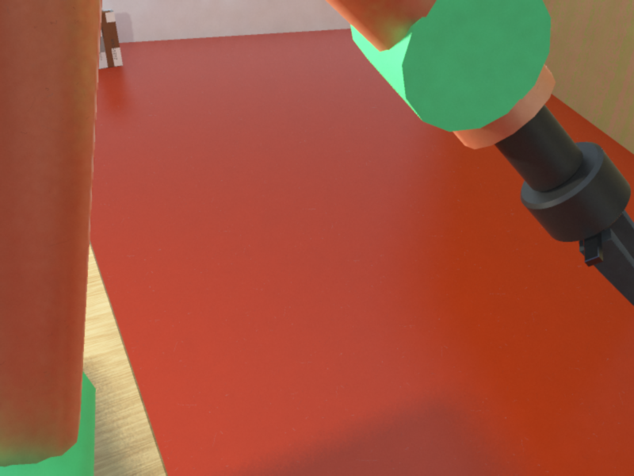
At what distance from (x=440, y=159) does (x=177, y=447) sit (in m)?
1.596

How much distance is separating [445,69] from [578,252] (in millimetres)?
1880

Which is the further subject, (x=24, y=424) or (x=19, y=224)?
(x=24, y=424)

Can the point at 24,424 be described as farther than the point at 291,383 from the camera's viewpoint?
No

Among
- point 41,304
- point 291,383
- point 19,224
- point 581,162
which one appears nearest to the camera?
point 19,224

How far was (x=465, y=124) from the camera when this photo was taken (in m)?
0.370

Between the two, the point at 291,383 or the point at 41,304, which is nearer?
the point at 41,304

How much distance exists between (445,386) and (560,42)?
2085 millimetres

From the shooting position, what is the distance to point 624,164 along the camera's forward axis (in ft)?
8.288

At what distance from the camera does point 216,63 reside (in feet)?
10.790

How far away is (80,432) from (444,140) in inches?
95.54

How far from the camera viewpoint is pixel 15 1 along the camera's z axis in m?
0.210

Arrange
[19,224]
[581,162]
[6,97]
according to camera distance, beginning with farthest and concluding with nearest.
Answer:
[581,162] > [19,224] > [6,97]

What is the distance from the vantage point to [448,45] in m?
0.336

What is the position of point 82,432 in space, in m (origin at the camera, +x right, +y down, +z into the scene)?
(-0.149, 0.123, 0.391)

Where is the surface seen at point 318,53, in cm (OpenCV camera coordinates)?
(0.7, -102.6, 344.1)

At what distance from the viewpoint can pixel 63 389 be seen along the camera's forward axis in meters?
0.334

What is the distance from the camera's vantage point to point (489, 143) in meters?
0.389

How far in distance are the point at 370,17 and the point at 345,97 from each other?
2723 mm

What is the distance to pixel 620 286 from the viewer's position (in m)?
0.444

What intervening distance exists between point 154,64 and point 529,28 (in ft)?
10.380

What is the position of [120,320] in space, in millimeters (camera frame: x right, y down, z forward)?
(-552, 231, 1737)

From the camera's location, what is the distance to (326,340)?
169.5 centimetres
